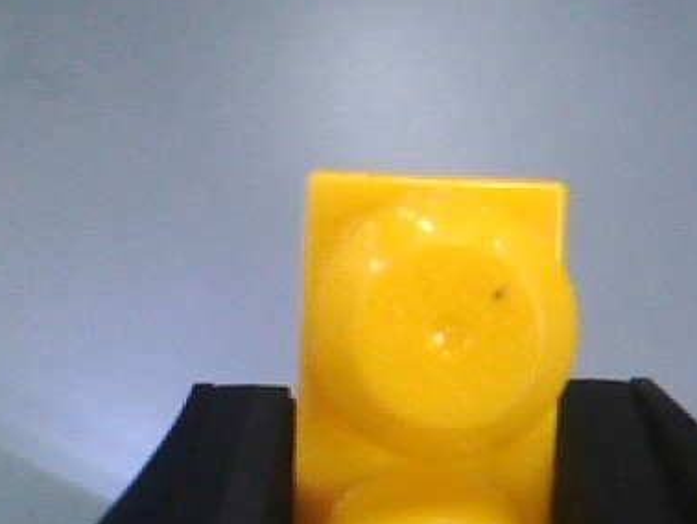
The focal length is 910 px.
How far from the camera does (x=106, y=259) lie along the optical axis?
3.593 ft

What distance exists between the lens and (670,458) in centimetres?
9.8

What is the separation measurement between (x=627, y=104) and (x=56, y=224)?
0.738m

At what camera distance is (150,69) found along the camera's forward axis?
1159mm

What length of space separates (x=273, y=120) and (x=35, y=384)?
1.345 ft

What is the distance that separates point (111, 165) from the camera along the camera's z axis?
1.124 metres

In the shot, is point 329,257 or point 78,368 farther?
point 78,368

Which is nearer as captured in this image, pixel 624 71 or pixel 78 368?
pixel 78 368

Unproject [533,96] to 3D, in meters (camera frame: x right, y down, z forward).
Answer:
(0.246, -0.219, 1.191)

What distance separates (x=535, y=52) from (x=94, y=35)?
0.569 m

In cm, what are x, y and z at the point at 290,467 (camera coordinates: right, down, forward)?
(-0.7, 2.4, 11.0)

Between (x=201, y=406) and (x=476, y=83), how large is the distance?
1120 mm

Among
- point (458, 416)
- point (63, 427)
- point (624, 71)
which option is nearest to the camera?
point (458, 416)

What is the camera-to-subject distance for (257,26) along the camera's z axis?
1185 millimetres

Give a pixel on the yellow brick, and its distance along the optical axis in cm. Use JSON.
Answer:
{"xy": [436, 329], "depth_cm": 9.9}

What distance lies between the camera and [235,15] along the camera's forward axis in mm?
1186

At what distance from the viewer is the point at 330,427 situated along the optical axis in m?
0.111

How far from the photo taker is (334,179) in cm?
11.8
